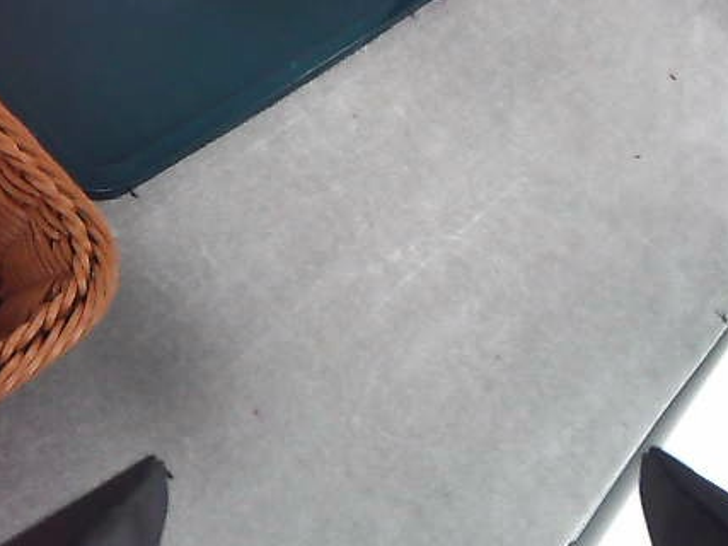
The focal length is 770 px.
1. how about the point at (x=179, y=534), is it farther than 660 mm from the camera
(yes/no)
No
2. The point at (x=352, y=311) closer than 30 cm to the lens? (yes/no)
No
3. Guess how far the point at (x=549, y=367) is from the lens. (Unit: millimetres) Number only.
391
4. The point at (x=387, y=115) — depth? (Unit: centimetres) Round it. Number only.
41
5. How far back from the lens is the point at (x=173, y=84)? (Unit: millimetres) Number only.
367
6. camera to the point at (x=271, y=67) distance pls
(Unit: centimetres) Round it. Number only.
39
